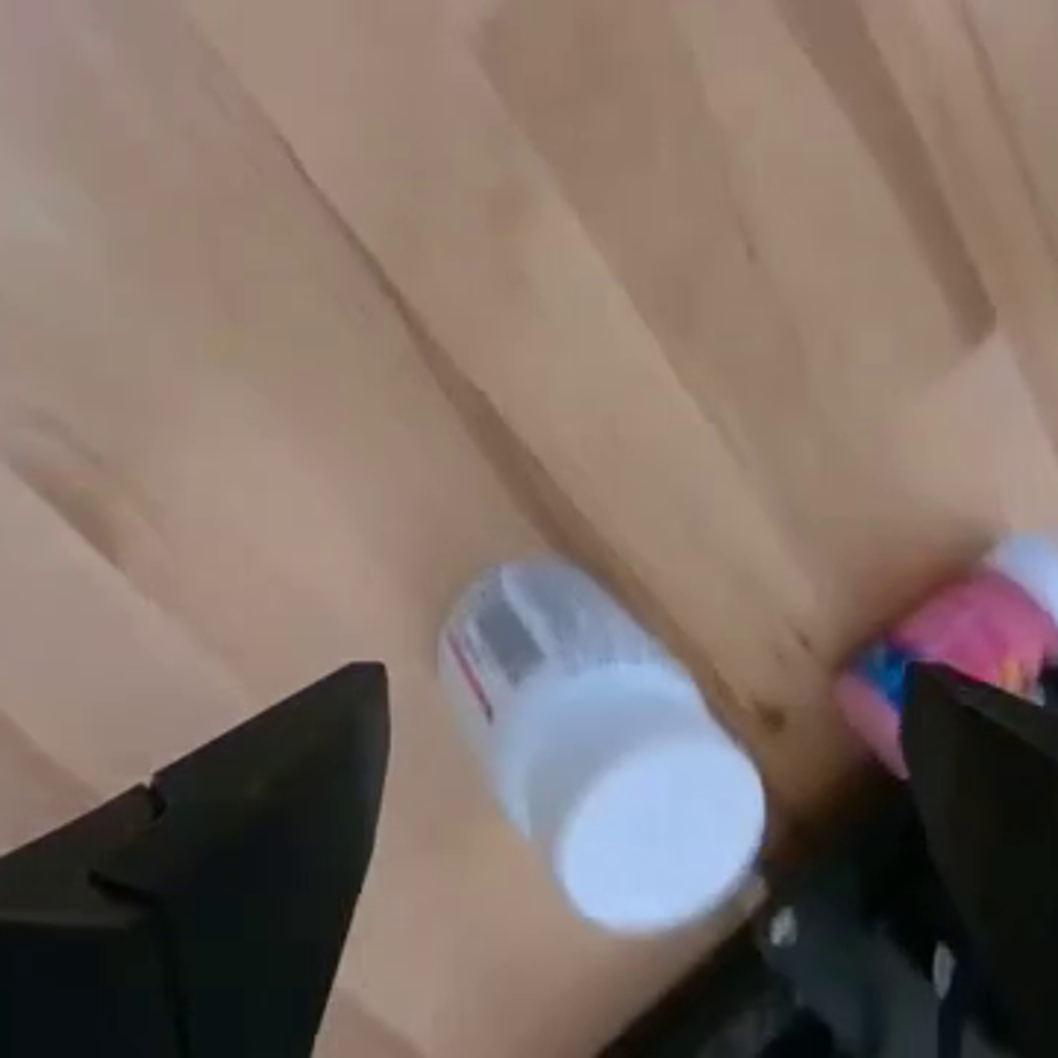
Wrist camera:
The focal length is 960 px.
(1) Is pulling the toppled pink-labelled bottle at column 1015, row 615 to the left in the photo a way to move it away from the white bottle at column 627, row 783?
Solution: no
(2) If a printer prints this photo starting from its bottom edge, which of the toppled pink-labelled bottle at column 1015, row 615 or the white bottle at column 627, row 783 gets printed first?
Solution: the white bottle
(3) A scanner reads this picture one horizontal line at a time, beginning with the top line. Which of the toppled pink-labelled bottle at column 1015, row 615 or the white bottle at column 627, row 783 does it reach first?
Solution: the toppled pink-labelled bottle
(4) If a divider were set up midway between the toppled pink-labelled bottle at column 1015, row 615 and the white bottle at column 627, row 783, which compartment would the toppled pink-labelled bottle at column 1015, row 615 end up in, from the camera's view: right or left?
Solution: right
